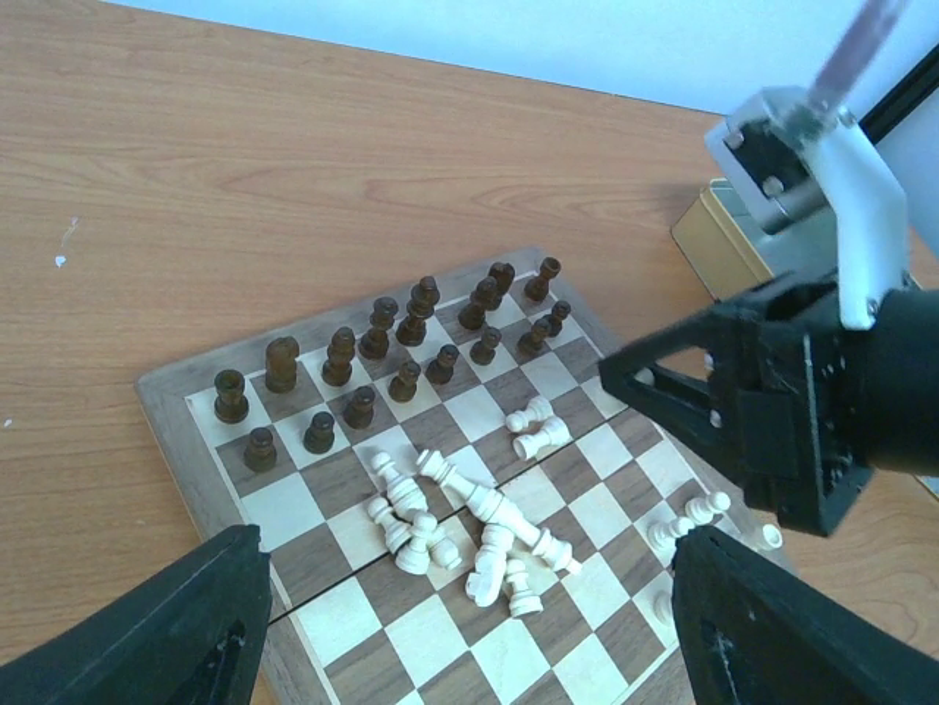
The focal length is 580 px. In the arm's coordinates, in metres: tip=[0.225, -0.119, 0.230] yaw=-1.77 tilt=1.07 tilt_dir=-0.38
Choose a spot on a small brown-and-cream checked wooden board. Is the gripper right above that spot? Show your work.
Small brown-and-cream checked wooden board: pixel (370, 632)
Where the gripper would land: (331, 678)
Gap right in the picture ~ 0.014 m
Gap up in the picture ~ 0.019 m
Picture right, in the arm's axes = (cos(yaw), sin(yaw)) = (cos(-1.77), sin(-1.77)) = (-0.198, -0.980)
Picture up, in the arm's axes = (-sin(yaw), cos(yaw)) = (0.980, -0.198)
Move = gap right * picture right + gap up * picture up = 0.014 * (-0.198, -0.980) + 0.019 * (0.980, -0.198) = (0.016, -0.017) m
New position = tip + move = (0.225, -0.119) + (0.016, -0.017) = (0.241, -0.136) m
Distance to move = sqrt(0.016**2 + (-0.017)**2) = 0.023 m
Lined up (within 0.02 m)? 0.023 >= 0.02, so no
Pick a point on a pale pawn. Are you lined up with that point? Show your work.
Pale pawn: pixel (539, 410)
Where the gripper would land: (331, 678)
Gap right in the picture ~ 0.101 m
Gap up in the picture ~ 0.143 m
Picture right, in the arm's axes = (cos(yaw), sin(yaw)) = (cos(-1.77), sin(-1.77)) = (-0.198, -0.980)
Picture up, in the arm's axes = (-sin(yaw), cos(yaw)) = (0.980, -0.198)
Move = gap right * picture right + gap up * picture up = 0.101 * (-0.198, -0.980) + 0.143 * (0.980, -0.198) = (0.120, -0.127) m
New position = tip + move = (0.225, -0.119) + (0.120, -0.127) = (0.345, -0.246) m
Distance to move = sqrt(0.120**2 + (-0.127)**2) = 0.175 m
Lined up (within 0.02 m)? 0.175 >= 0.02, so no
